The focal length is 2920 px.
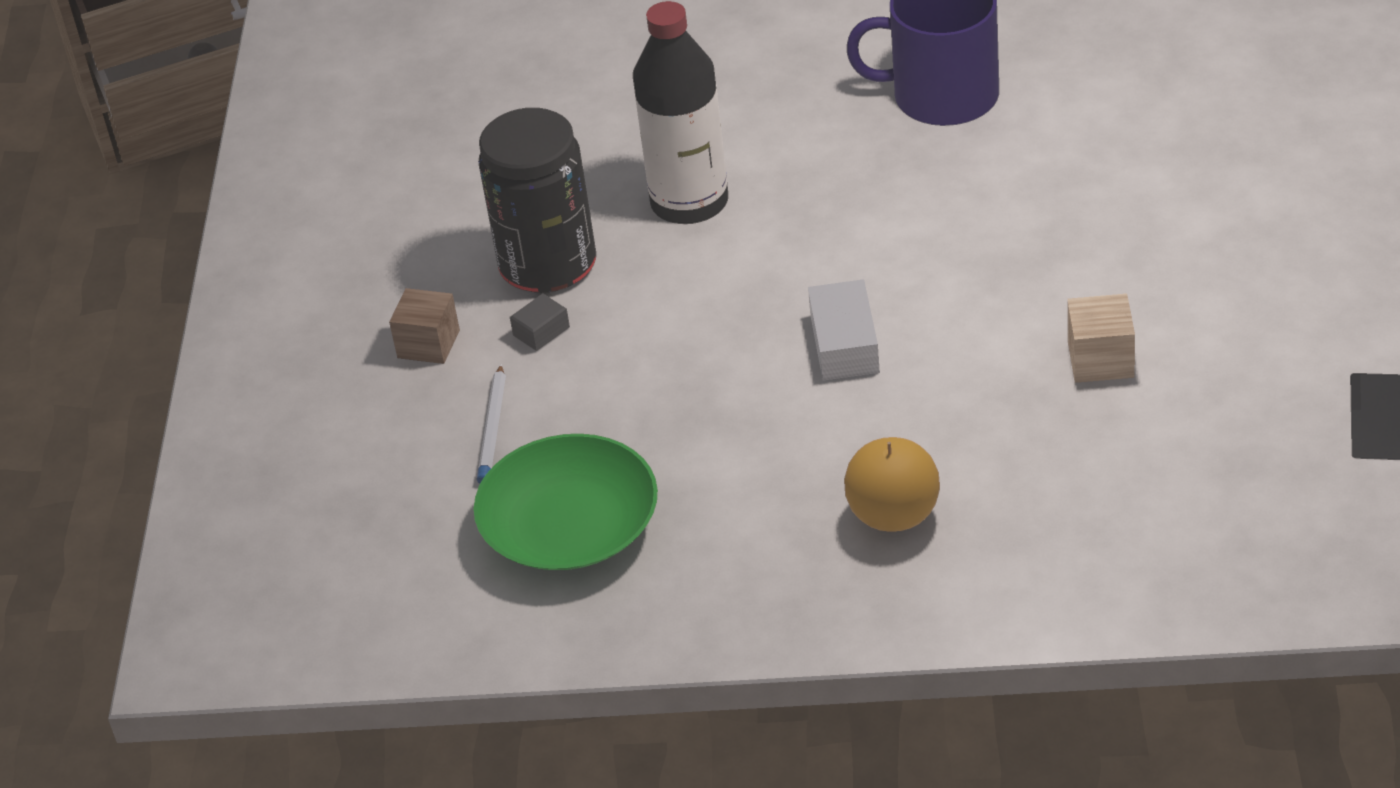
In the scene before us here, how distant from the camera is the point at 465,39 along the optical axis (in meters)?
2.507

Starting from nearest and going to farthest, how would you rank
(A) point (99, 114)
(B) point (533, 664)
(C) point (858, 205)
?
(B) point (533, 664)
(C) point (858, 205)
(A) point (99, 114)

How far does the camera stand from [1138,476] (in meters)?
2.068

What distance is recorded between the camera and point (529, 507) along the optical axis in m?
2.096

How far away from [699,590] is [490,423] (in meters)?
0.229

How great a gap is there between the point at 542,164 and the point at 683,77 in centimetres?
13.2

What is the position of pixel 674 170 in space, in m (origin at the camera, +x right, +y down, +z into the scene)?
(-0.020, -0.174, 2.270)

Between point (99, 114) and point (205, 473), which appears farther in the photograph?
point (99, 114)

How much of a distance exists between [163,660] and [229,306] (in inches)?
14.27

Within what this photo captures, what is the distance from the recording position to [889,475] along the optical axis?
201.1 centimetres

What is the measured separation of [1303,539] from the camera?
79.18 inches

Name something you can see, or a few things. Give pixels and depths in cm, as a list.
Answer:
- bottle (679, 121): 223.5 cm
- bowl (565, 501): 209.7 cm

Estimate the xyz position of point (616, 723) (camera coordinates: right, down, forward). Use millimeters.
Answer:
(-90, 354, 3136)

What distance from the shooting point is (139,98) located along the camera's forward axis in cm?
372.5

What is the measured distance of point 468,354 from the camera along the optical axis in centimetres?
222.3

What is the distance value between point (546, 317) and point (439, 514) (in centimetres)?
19.3

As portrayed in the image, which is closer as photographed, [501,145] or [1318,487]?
[1318,487]

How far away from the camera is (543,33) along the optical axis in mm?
2503
